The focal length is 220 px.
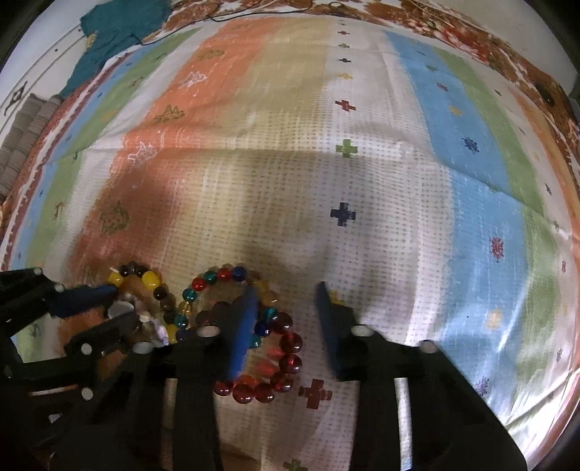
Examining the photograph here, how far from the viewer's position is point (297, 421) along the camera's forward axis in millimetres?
100

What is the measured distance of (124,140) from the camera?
18.2 cm

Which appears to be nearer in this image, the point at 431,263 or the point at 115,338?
the point at 115,338

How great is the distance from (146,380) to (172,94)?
0.288m

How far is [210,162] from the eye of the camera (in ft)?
0.526

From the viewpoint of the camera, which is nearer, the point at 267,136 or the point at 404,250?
the point at 404,250

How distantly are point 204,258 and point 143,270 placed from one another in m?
0.051

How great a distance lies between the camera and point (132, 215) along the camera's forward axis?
0.153 m

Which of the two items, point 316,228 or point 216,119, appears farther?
point 216,119

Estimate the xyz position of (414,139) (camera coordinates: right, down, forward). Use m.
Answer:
(0.109, -0.085, 0.160)

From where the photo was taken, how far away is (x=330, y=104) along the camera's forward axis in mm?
176

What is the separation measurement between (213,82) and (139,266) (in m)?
0.216

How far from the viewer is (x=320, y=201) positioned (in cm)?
14.4

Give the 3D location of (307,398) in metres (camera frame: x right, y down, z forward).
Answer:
(0.011, 0.095, 0.106)

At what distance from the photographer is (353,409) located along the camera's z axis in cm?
10.0

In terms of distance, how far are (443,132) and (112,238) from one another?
0.322 metres

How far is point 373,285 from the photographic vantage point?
0.408 feet
